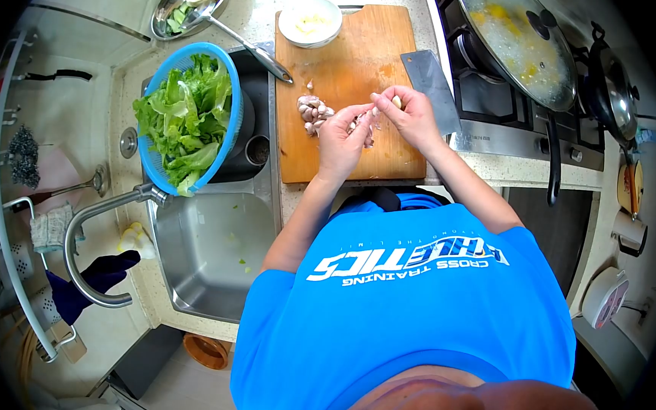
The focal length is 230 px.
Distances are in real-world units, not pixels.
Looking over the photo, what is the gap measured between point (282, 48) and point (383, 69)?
7.75 inches

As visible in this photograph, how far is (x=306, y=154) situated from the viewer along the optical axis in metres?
0.421

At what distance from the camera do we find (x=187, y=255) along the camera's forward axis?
635mm

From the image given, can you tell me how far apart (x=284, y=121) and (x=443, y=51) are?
0.363 meters

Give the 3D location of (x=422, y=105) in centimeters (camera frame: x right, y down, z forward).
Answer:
(12.8, -13.4, 27.6)

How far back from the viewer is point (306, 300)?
227 millimetres

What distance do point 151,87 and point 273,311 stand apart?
1.780ft

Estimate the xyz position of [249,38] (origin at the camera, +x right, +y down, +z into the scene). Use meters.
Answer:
(-0.166, -0.362, 0.389)

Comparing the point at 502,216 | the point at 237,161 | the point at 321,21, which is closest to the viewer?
the point at 502,216

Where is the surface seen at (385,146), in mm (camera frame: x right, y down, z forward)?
(106, -106, 409)

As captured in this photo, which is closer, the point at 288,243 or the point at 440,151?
the point at 440,151

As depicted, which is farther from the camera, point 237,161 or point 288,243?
point 237,161

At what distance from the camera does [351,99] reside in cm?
39.3

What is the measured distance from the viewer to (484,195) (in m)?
0.283

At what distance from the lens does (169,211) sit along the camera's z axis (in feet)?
1.821

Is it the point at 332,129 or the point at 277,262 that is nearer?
the point at 332,129

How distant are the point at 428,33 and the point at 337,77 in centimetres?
24.0

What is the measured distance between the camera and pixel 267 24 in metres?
0.382

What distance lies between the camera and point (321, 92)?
0.392 metres

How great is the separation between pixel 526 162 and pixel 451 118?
9.94 inches

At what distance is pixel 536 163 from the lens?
1.335 ft

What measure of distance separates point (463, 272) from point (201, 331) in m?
0.715

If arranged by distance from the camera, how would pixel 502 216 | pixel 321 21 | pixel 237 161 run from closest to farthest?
pixel 502 216
pixel 321 21
pixel 237 161
